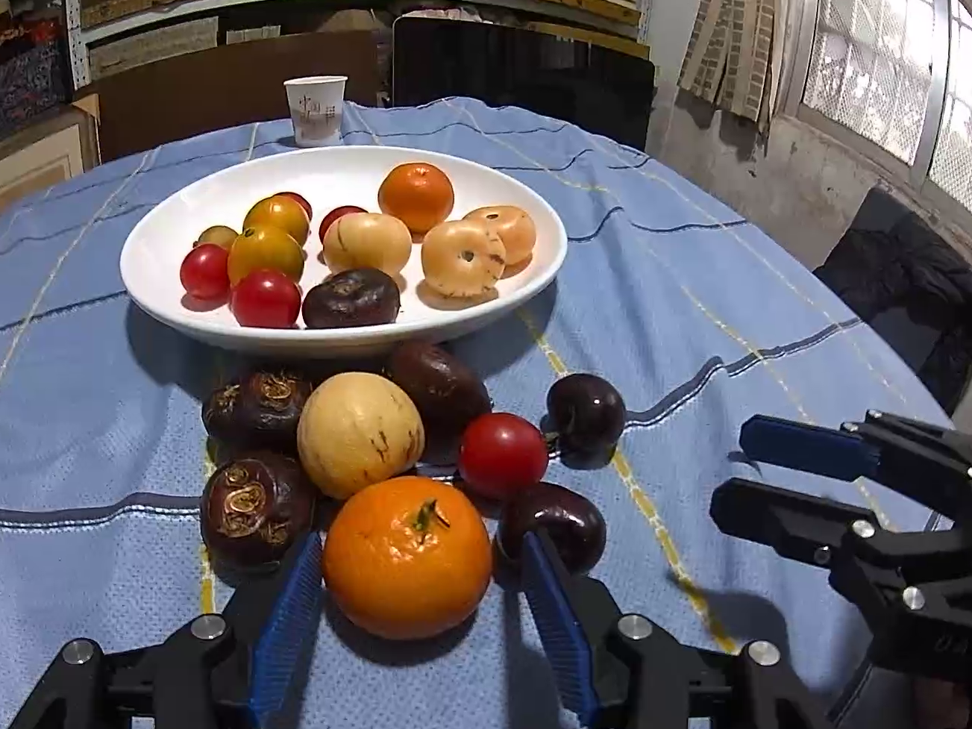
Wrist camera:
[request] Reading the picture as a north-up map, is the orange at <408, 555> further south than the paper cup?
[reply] yes
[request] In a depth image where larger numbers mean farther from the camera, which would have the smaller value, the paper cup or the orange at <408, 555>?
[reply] the orange
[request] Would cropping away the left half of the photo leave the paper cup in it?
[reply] no
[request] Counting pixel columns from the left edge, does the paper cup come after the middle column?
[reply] no
